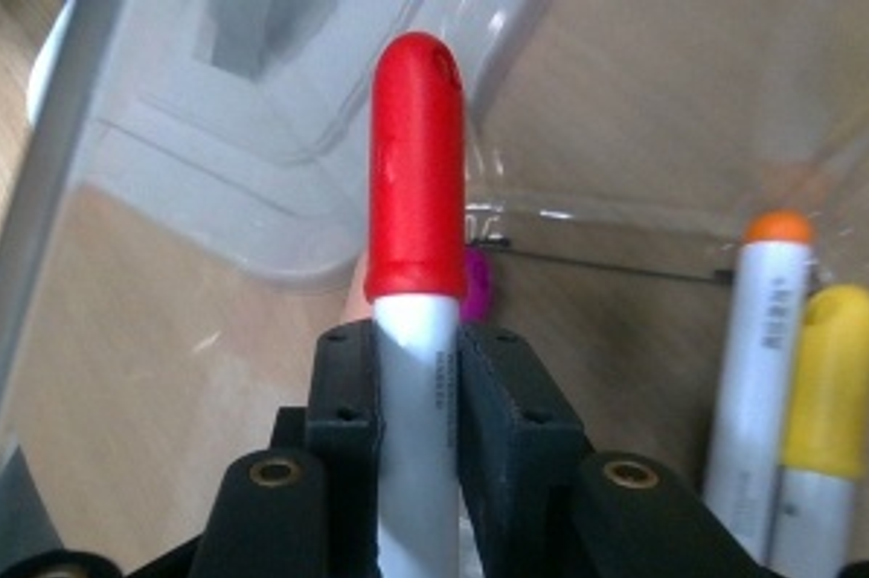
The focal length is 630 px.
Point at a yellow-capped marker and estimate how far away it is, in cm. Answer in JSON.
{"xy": [823, 396], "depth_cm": 15.1}
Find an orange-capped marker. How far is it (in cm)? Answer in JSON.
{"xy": [765, 361], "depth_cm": 15.4}
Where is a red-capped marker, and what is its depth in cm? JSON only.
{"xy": [414, 277], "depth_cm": 9.8}
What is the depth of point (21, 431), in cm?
23.9
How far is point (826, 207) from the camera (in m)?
0.173
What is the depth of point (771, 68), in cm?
18.3
